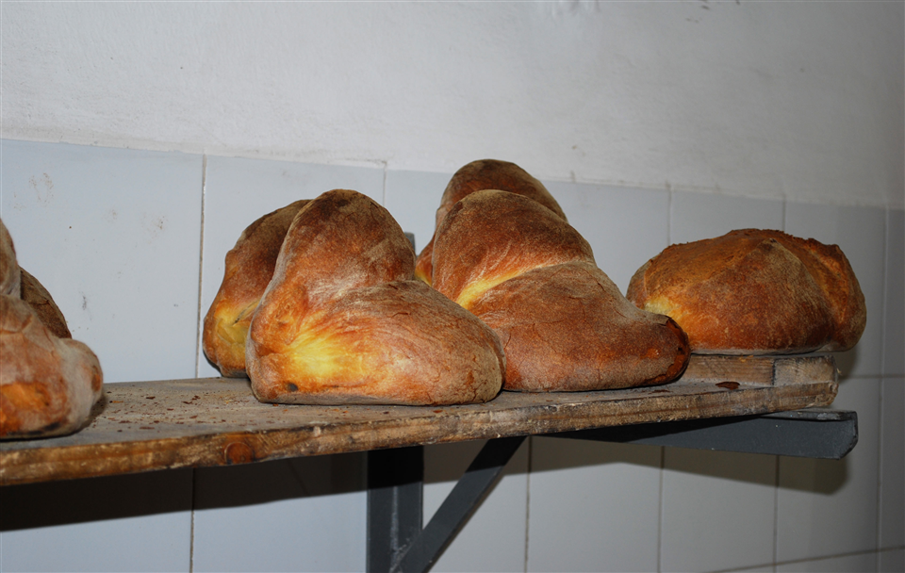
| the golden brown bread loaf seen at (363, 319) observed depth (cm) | 102 |
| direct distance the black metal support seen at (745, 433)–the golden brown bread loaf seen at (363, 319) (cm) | 52 |
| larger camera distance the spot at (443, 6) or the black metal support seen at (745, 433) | spot at (443, 6) |
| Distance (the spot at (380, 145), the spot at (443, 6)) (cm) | 25 |
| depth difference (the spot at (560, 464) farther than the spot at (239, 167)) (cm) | 24 |
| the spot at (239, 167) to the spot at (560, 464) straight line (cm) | 70 |
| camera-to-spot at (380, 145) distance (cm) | 153 |
